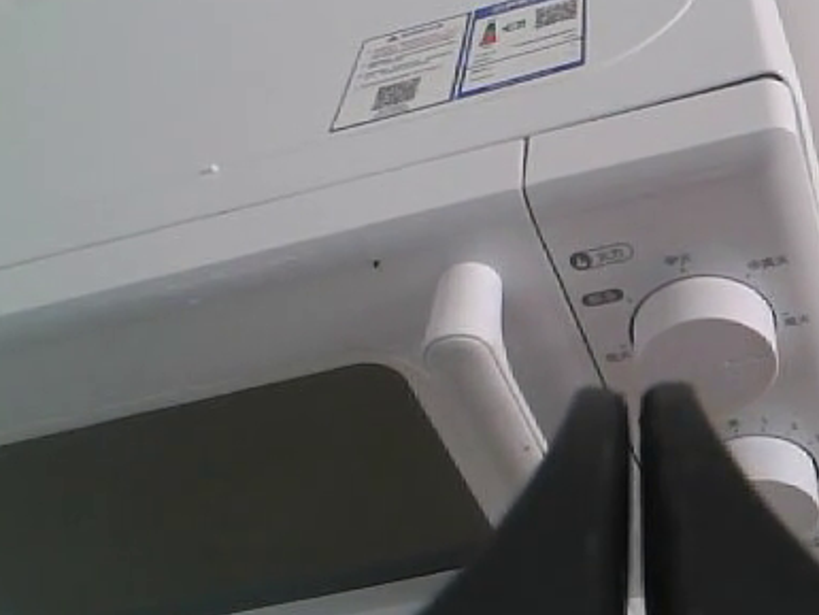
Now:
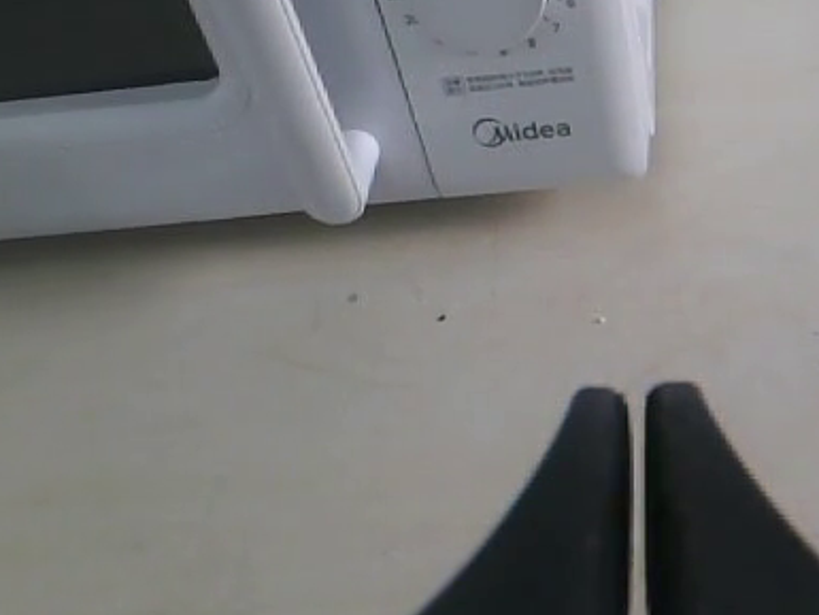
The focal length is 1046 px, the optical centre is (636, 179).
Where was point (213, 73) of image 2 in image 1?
hidden
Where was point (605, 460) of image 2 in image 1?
on the gripper
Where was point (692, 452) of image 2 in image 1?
on the gripper
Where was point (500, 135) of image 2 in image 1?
hidden
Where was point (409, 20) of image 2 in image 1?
hidden
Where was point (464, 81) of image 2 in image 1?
hidden
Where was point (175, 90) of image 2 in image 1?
hidden
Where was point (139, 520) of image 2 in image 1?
out of view
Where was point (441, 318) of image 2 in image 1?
out of view
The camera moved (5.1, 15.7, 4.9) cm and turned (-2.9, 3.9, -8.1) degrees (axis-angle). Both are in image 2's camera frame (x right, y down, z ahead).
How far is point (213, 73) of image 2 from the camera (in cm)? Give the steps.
Same point in image 1: hidden, so can't triangulate
Depth ≈ 37.3 cm
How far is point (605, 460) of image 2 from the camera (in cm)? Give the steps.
Same point in image 1: it moves with the camera, so can't triangulate
Depth ≈ 9.7 cm
